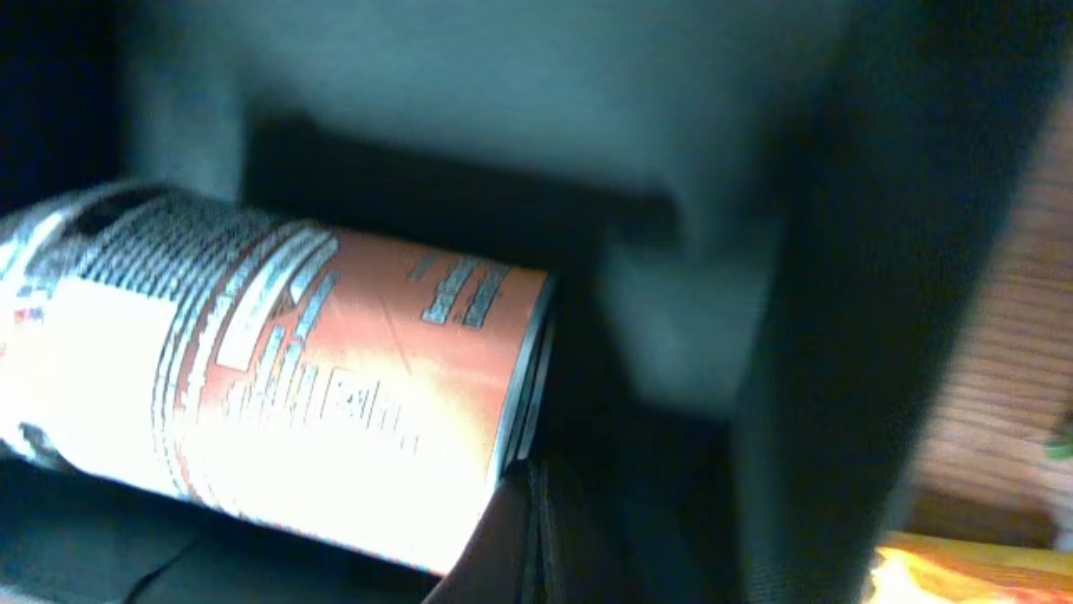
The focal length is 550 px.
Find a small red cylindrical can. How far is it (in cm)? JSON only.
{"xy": [270, 366], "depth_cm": 9.9}
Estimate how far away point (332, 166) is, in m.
0.151
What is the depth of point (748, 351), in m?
0.143
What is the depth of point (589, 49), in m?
0.133
